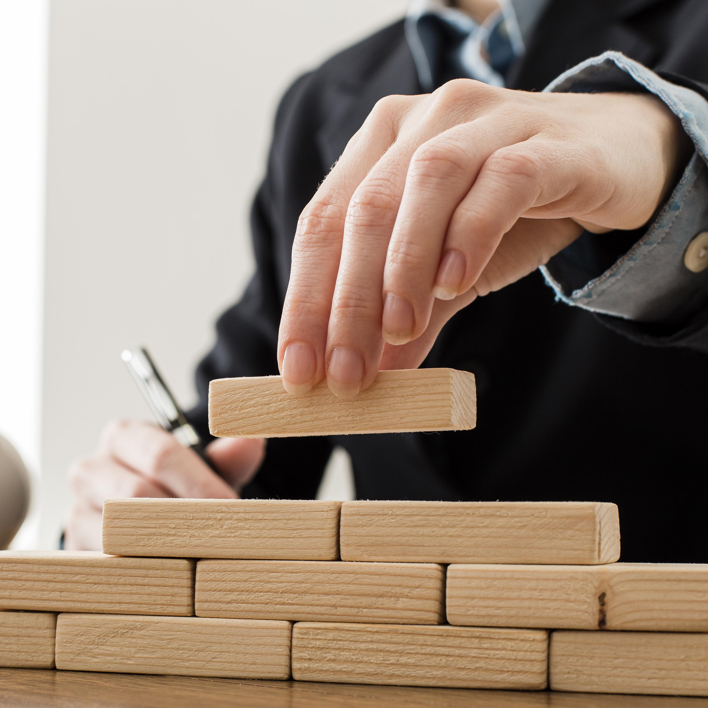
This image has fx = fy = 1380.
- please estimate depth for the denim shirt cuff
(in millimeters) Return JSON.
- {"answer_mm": 456}
